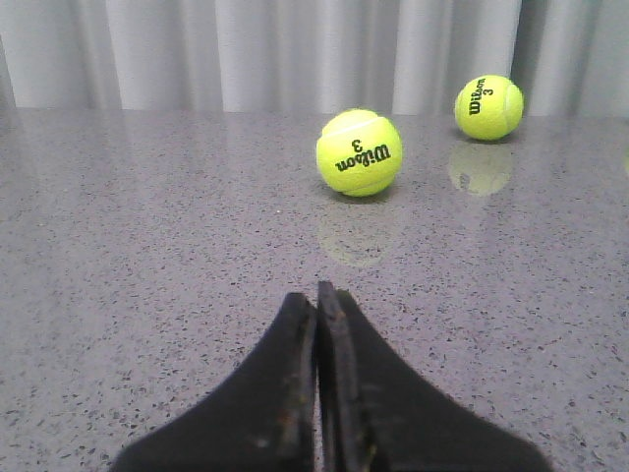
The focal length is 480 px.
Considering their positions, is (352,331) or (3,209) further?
(3,209)

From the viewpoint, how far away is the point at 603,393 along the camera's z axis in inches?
7.87

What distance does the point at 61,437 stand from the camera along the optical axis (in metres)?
0.184

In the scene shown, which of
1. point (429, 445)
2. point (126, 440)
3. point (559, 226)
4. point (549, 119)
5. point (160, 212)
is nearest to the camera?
point (429, 445)

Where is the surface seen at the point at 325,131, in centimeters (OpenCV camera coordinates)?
(0.8, -6.4, 37.1)

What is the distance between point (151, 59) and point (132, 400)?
54.2 centimetres

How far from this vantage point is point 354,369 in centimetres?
8.1

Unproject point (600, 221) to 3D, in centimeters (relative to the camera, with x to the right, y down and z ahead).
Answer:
(20.0, 0.5, 34.2)

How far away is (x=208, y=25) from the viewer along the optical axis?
0.620 meters

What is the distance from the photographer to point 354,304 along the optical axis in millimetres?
111

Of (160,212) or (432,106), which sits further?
(432,106)

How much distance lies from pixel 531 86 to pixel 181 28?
46.0cm

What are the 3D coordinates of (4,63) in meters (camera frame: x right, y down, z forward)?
(-0.418, -0.203, 0.653)

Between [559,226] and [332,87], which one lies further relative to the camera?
[332,87]

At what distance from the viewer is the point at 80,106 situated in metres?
0.685

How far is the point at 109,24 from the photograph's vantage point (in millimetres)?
618

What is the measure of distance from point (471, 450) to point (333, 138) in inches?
12.25

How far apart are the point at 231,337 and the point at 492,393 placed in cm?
11.9

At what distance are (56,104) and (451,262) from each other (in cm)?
61.8

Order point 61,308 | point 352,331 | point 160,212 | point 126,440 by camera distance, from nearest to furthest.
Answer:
point 352,331 < point 126,440 < point 61,308 < point 160,212

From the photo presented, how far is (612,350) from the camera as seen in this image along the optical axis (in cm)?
22.3

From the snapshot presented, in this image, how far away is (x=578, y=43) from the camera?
1.967 ft
